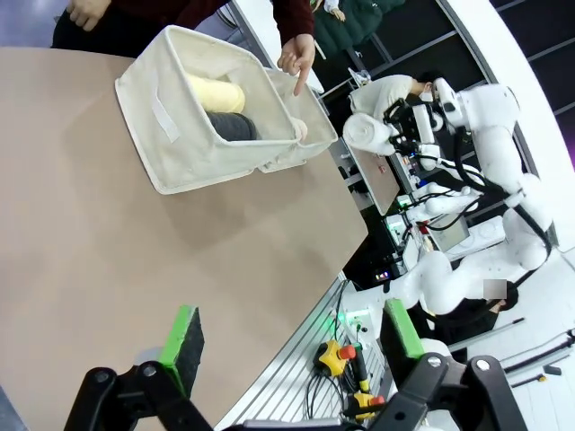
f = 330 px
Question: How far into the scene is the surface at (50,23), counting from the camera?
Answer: 1.22 m.

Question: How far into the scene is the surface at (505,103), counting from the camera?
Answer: 0.54 m.

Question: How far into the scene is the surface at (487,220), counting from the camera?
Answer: 4.12 m.

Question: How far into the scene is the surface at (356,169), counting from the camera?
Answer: 2.18 m.

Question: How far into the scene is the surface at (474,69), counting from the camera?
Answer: 3.74 m.

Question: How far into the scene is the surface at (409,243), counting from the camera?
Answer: 2.41 m.

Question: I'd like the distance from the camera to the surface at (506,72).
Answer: 3.43 m.

